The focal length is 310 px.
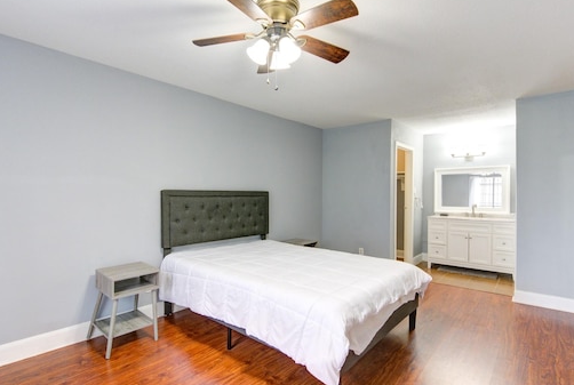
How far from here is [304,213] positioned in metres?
5.07

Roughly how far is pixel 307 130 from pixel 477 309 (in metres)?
3.33

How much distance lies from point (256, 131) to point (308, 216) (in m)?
1.73

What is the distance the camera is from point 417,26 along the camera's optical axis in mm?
2129

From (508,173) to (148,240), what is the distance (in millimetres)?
5458

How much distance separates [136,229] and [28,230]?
850 millimetres

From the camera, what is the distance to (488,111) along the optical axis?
432cm

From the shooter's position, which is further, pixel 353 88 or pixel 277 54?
pixel 353 88

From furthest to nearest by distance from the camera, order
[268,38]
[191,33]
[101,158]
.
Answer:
[101,158] → [191,33] → [268,38]

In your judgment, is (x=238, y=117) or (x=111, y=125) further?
(x=238, y=117)

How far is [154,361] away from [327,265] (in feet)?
5.17

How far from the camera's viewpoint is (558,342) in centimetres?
283

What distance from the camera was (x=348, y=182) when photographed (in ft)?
17.0

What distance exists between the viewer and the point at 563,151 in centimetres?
362

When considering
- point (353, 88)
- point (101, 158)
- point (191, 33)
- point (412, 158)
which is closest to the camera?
point (191, 33)

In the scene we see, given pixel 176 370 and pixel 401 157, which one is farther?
pixel 401 157

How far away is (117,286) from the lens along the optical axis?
2588 mm

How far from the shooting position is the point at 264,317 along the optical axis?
210 centimetres

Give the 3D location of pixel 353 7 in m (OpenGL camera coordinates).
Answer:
(0.31, 0.87, -1.47)

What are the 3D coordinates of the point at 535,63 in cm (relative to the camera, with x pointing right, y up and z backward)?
(211, 110, -277)

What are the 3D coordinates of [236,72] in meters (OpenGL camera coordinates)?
(-0.49, 1.13, -2.87)

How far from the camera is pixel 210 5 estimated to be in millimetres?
1835

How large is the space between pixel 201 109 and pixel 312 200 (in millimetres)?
2518
